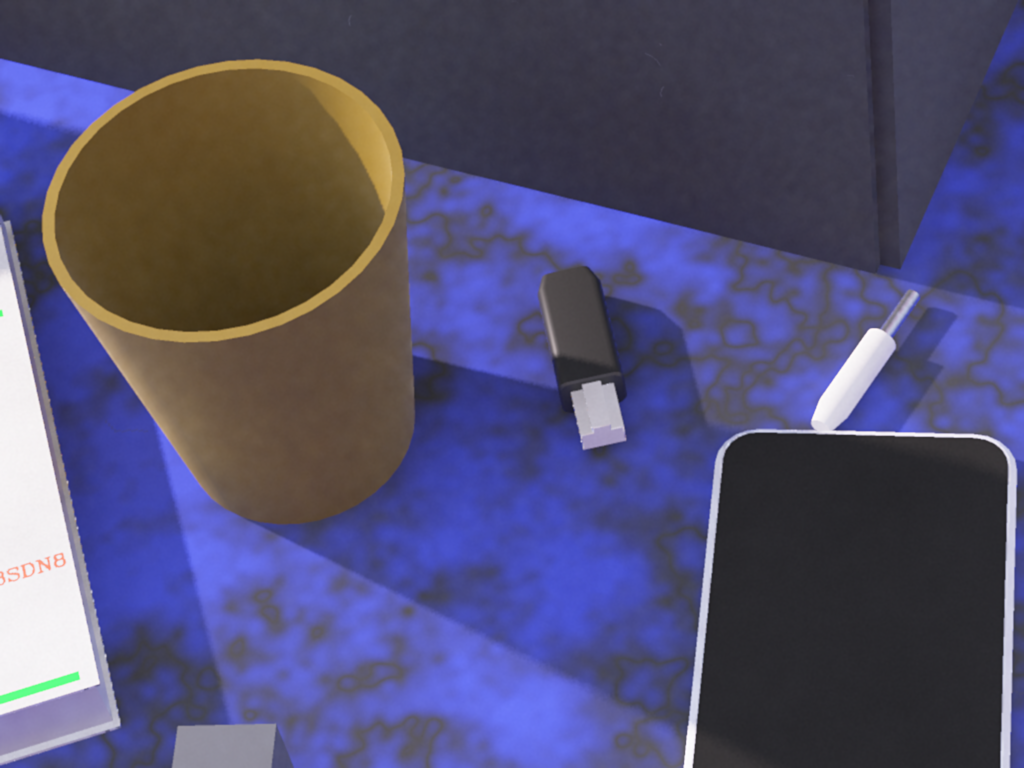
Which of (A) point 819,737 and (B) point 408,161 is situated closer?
(A) point 819,737

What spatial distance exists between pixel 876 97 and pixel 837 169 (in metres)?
0.03

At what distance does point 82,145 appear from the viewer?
2.267 feet

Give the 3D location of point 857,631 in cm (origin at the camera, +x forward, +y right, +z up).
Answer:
(68.1, 8.6, -6.1)

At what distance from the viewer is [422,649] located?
2.313ft

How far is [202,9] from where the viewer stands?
0.79m

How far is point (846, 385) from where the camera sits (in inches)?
28.58

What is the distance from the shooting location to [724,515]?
70.7cm

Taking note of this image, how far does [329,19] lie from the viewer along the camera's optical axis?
0.77 meters

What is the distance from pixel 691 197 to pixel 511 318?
60mm

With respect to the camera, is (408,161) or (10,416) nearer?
(10,416)

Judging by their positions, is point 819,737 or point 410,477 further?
point 410,477

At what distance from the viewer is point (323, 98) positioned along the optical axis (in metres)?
0.70

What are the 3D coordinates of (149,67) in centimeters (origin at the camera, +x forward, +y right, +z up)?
(82.4, -10.8, 9.5)

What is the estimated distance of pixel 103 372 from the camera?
774mm

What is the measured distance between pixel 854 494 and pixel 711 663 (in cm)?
6.1

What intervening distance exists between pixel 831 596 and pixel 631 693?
0.06m

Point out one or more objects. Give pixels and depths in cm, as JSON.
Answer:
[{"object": "cup", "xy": [244, 245], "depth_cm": 74.1}]
